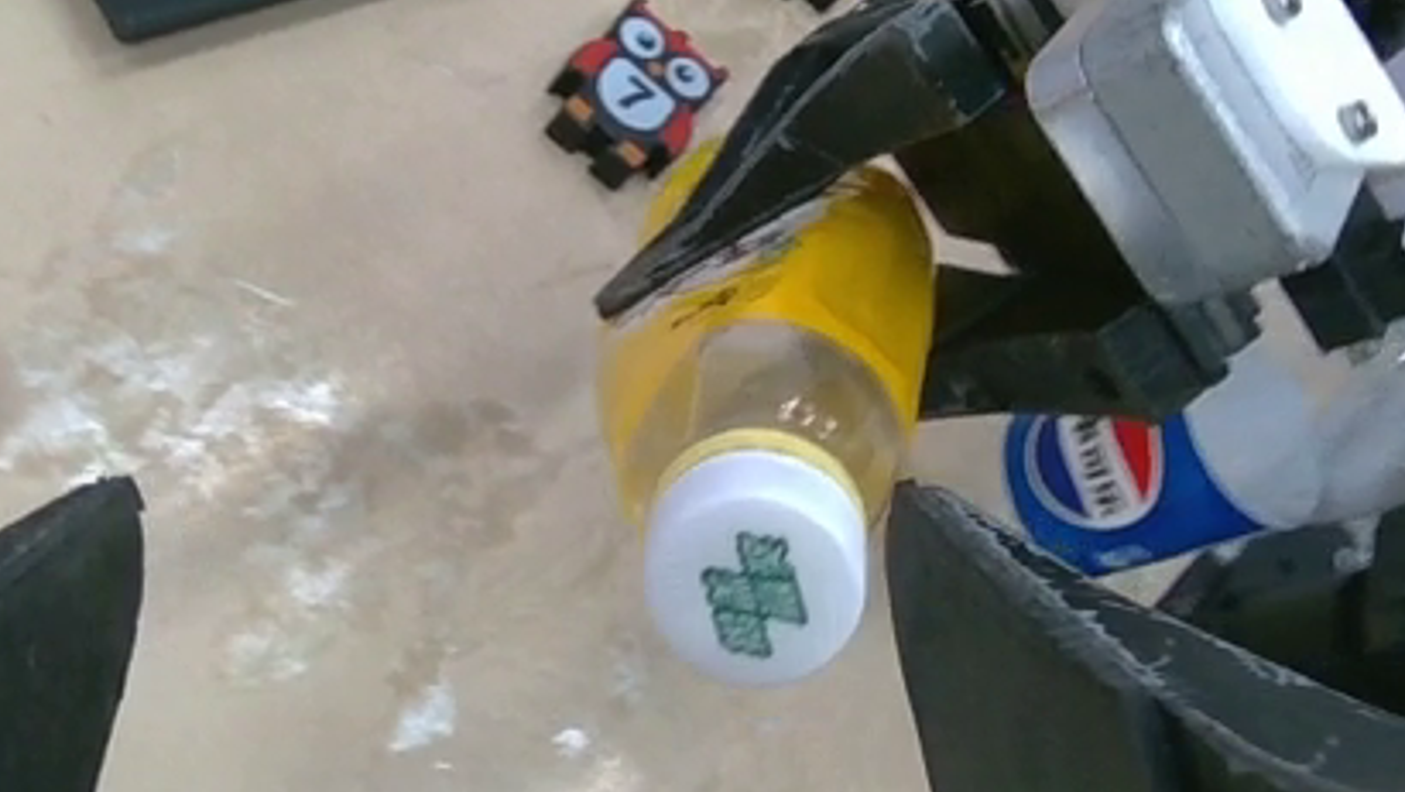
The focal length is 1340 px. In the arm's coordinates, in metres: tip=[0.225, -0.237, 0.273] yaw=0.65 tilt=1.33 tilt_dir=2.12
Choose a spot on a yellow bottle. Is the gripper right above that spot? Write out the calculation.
Yellow bottle: at (762, 382)
Spot straight below the gripper: (198, 779)
Offset right in the picture ≈ 0.048 m
Offset up in the picture ≈ 0.032 m
Picture right, in the arm's axes = (cos(yaw), sin(yaw)) = (cos(0.65), sin(0.65)) = (0.796, 0.605)
Picture up, in the arm's axes = (-sin(yaw), cos(yaw)) = (-0.605, 0.796)
Move = offset right × picture right + offset up × picture up = 0.048 × (0.796, 0.605) + 0.032 × (-0.605, 0.796) = (0.019, 0.055) m
New position = tip + move = (0.225, -0.237) + (0.019, 0.055) = (0.244, -0.182) m
Length of the move = √(0.019² + 0.055²) = 0.058 m
Lined up (within 0.02 m)? 0.058 ≥ 0.02, so no
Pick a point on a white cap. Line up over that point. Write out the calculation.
White cap: at (755, 533)
Spot straight below the gripper: (198, 779)
Offset right in the picture ≈ 0.039 m
Offset up in the picture ≈ 0.005 m
Picture right, in the arm's axes = (cos(yaw), sin(yaw)) = (cos(0.65), sin(0.65)) = (0.796, 0.605)
Picture up, in the arm's axes = (-sin(yaw), cos(yaw)) = (-0.605, 0.796)
Move = offset right × picture right + offset up × picture up = 0.039 × (0.796, 0.605) + 0.005 × (-0.605, 0.796) = (0.028, 0.028) m
New position = tip + move = (0.225, -0.237) + (0.028, 0.028) = (0.253, -0.209) m
Length of the move = √(0.028² + 0.028²) = 0.040 m
Lined up before the move (within 0.02 m)? 0.040 ≥ 0.02, so no
